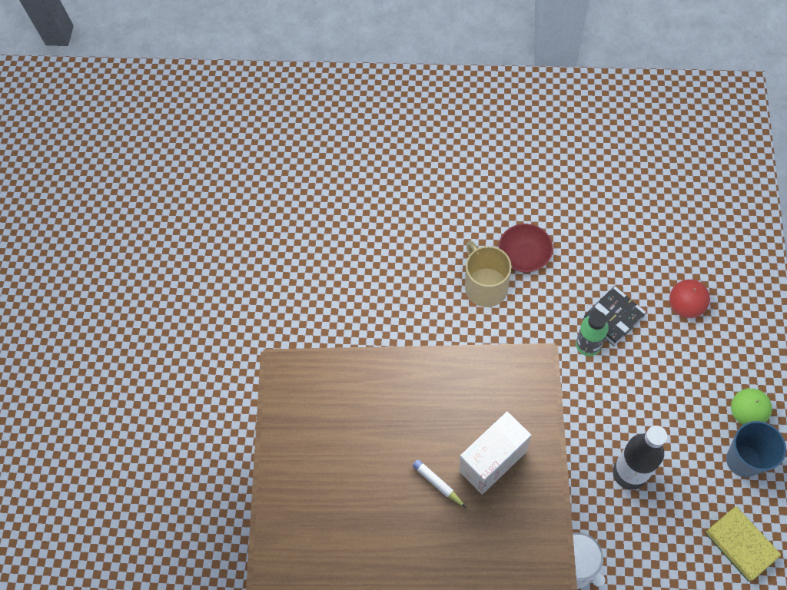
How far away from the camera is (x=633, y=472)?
153.3 cm

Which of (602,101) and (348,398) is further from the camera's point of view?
(602,101)

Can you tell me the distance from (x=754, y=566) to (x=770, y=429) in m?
0.224

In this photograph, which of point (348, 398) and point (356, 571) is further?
point (348, 398)

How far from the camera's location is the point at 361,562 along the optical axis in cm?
115.7

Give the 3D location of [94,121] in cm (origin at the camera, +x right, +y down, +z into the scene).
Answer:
(-63.4, -36.8, 200.8)

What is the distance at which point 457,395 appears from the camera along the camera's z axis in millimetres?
1240

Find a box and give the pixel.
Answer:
(618, 314)

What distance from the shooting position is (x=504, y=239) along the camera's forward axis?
1815mm

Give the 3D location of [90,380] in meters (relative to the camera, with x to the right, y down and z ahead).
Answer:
(-0.565, 0.160, 1.761)

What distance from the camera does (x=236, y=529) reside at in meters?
1.632

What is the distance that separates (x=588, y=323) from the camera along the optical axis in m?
1.647

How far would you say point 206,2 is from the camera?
2933 millimetres

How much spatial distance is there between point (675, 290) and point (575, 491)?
410mm

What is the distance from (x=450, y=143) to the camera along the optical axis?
1.939 metres

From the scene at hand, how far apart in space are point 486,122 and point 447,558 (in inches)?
41.67

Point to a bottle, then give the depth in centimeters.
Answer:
[592,333], 164.9 centimeters

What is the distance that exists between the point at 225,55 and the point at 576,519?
1.845 meters

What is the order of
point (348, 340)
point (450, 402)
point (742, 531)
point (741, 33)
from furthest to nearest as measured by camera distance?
point (741, 33) > point (348, 340) > point (742, 531) > point (450, 402)
